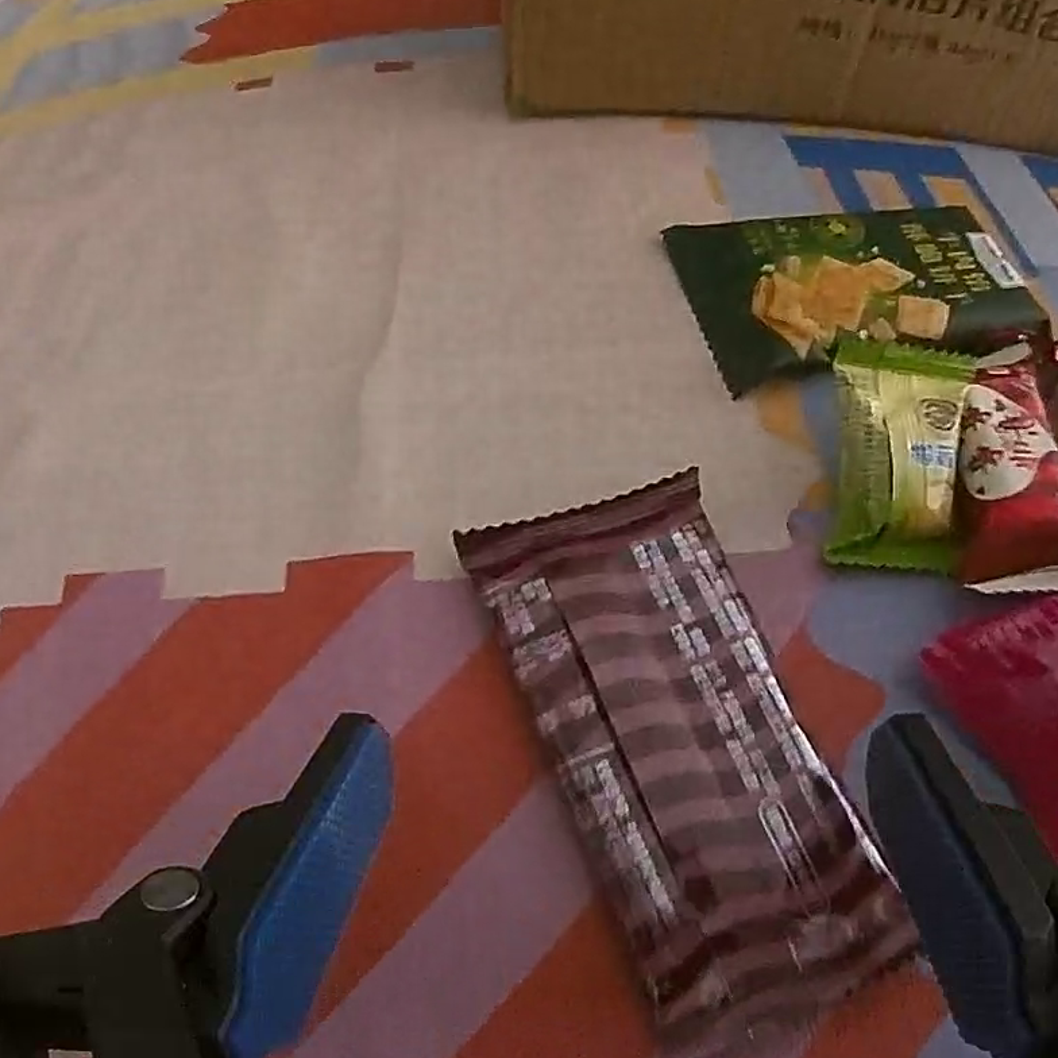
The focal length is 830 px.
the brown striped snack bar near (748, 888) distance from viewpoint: 12 centimetres
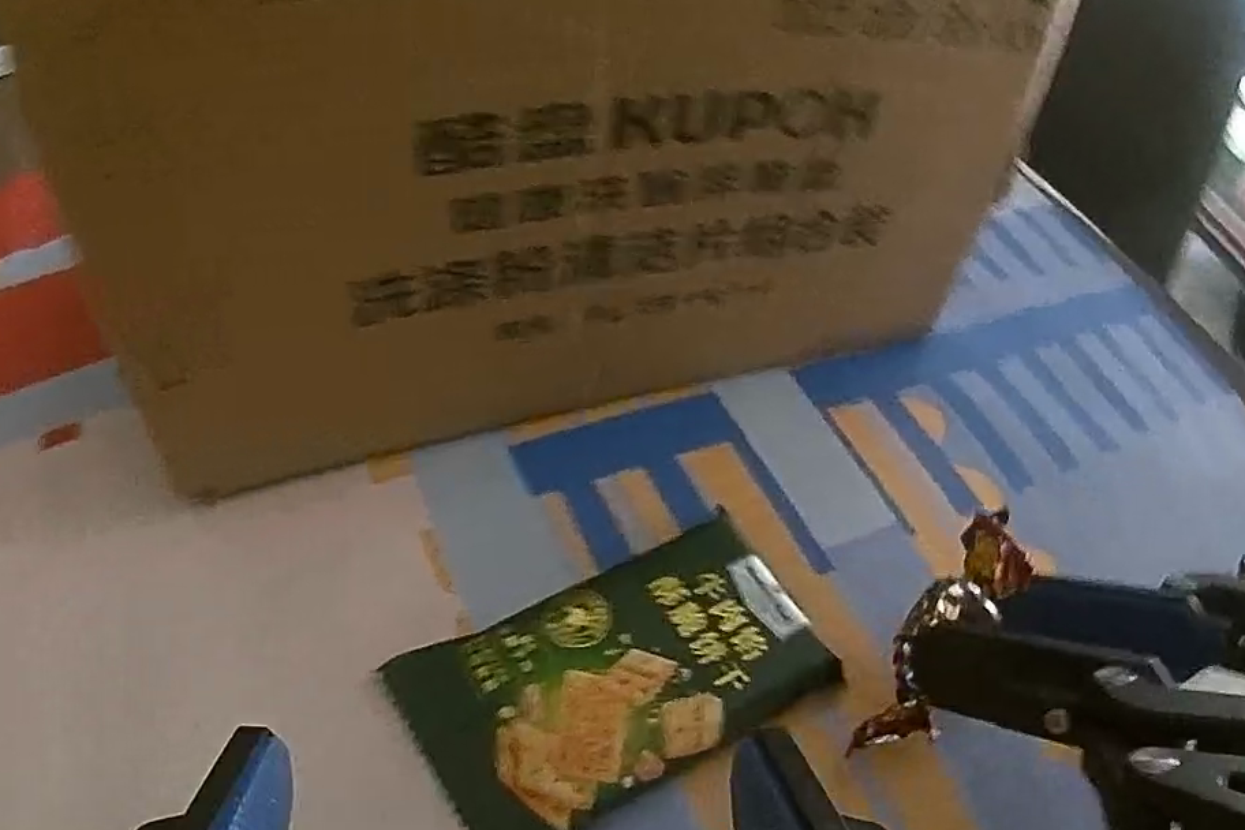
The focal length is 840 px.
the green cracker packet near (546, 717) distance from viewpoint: 16 centimetres
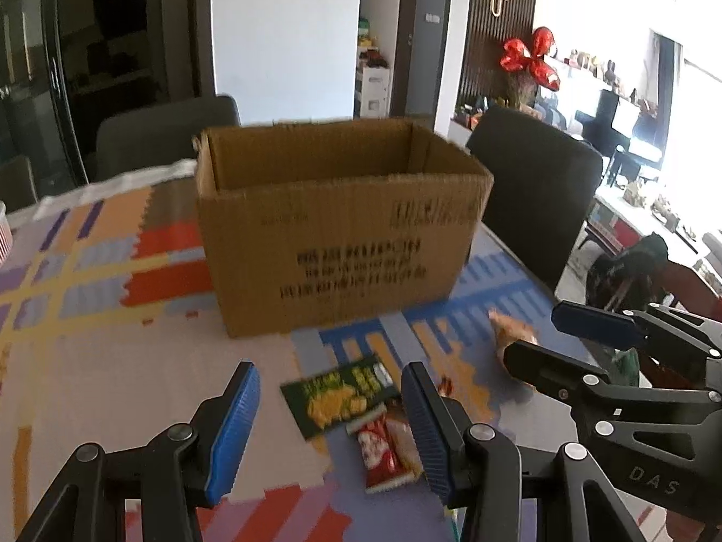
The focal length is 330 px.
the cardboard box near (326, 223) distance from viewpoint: 23 centimetres
